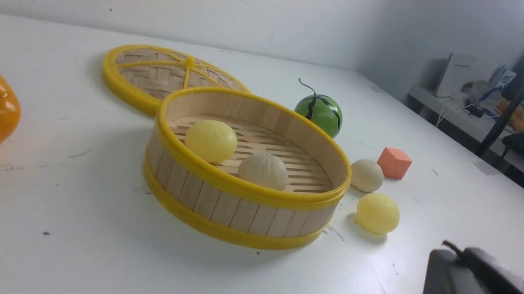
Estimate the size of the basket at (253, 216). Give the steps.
Actual size ~ 19.7 cm
Opposite edges: (153, 131), (334, 208)
Size in the image = sqrt((334 - 153)**2 + (208 - 131)**2) = 197 px
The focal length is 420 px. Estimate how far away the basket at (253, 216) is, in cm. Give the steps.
Depth = focal length * actual size / size in the image = 420 * 19.7 / 197 = 42.0 cm
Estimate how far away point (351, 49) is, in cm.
114.8
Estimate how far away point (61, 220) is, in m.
0.352
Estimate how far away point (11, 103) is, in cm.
37.1
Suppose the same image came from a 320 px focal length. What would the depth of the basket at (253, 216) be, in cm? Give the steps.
Depth = focal length * actual size / size in the image = 320 * 19.7 / 197 = 32.0 cm
